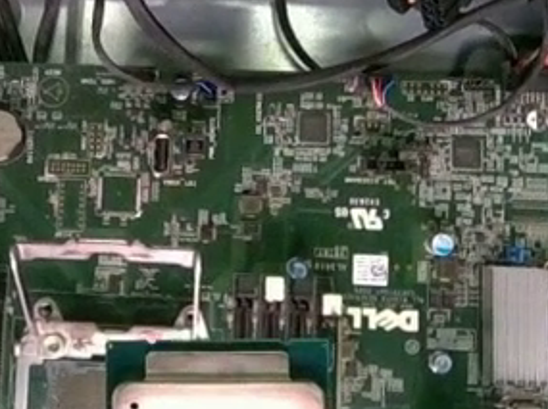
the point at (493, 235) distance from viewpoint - 0.309 metres
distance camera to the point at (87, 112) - 0.291 metres
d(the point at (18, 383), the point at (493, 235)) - 0.188 metres
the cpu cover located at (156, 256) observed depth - 0.294 metres
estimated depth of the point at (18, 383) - 0.286 metres
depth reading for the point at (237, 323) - 0.292 metres
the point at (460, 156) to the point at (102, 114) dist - 0.138 metres
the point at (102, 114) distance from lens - 0.292 metres
